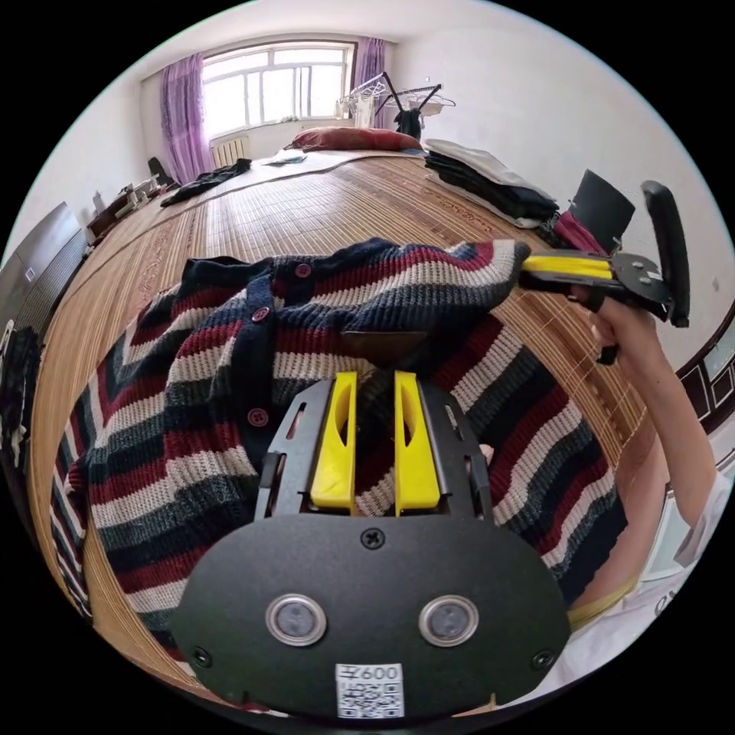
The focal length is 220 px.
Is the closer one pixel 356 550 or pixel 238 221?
pixel 356 550

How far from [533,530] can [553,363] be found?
24.6cm

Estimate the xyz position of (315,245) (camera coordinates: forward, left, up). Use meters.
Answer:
(0.355, 0.102, 0.240)

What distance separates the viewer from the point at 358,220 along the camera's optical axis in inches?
16.30

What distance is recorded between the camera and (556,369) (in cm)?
25.9

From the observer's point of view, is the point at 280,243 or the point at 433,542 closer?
the point at 433,542

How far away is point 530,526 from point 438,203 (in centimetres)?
69.6

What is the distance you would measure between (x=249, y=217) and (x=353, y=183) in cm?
37.0

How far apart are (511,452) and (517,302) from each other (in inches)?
10.32

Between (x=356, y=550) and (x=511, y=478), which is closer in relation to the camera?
(x=356, y=550)

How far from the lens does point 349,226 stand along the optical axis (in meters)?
0.40

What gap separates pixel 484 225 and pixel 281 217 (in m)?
0.50

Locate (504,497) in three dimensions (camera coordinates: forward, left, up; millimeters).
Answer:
(162, -129, -117)

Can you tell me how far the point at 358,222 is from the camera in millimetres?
410

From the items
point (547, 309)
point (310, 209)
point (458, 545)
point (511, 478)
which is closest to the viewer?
point (458, 545)

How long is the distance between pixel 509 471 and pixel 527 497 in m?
0.04

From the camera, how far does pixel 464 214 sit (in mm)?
439

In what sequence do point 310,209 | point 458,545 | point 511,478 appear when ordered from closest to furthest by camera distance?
point 458,545, point 511,478, point 310,209

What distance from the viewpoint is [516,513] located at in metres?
0.15

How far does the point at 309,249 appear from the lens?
1.138 ft

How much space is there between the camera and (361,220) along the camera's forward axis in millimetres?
413

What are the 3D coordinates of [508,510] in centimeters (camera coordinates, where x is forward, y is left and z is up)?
(15.4, -13.1, -12.8)

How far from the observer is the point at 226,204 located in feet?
1.56
